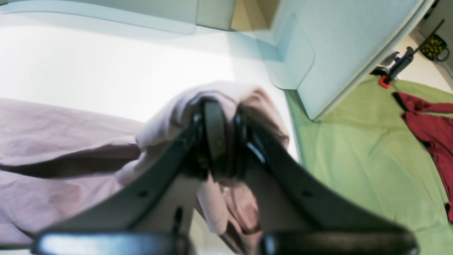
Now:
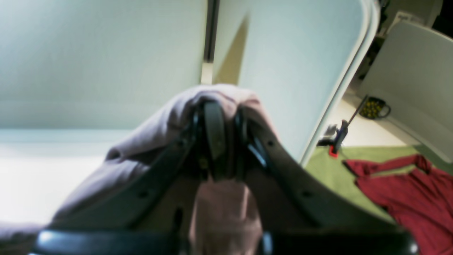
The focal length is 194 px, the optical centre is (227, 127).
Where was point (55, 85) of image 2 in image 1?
out of view
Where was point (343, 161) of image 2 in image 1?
[394, 93]
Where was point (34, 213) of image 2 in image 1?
[52, 79]
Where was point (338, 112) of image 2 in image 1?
[396, 43]
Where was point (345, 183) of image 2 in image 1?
[391, 114]
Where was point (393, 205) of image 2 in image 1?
[435, 143]
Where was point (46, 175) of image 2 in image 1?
[61, 43]
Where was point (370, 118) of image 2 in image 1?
[429, 58]
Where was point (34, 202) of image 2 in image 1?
[51, 68]
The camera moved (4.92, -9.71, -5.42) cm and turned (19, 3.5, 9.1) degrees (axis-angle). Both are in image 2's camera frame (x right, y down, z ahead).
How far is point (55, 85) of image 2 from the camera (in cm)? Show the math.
Match in image 1: out of view, so can't triangulate
Estimated depth ≈ 53.9 cm
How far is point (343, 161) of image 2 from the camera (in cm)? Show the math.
Match in image 1: (394, 93)
Lens distortion: small
Corrected for the turn = (394, 93) rotated by (-19, -3.5, -9.1) degrees = (369, 134)
Parallax in y = 134 - 161 = -27 px
Pixels from centre = 134 - 127 = 7 px
Depth = (focal length × move down - pixels from centre × move ahead) / parallax = (194 × (-9.71) - 7 × (-5.42)) / (-27) = (-1883.74 - (-37.94)) / (-27) = -1845.8 / (-27) = 68.4 cm
